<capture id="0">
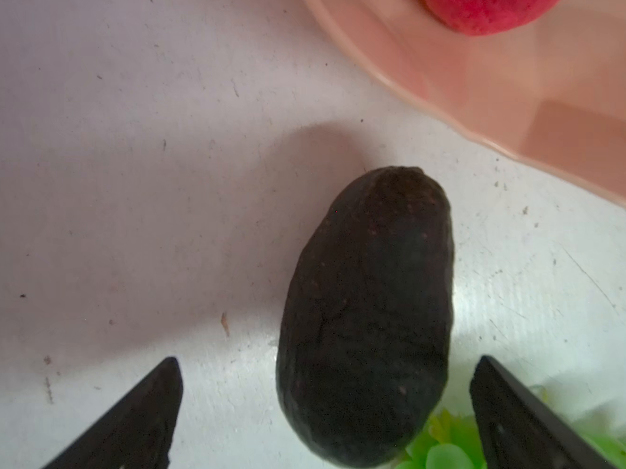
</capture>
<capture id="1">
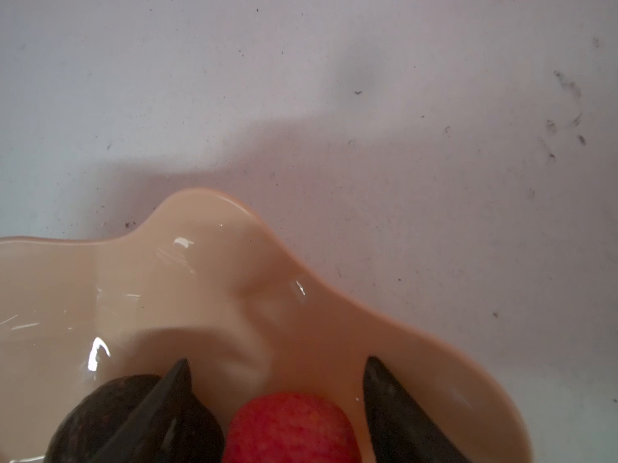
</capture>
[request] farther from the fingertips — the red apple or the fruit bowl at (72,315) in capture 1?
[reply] The fruit bowl.
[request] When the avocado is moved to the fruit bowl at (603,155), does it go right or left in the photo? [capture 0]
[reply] Right.
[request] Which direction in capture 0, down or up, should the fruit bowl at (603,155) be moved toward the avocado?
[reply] Down.
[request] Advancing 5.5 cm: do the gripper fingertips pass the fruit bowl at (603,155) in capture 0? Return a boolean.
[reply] True
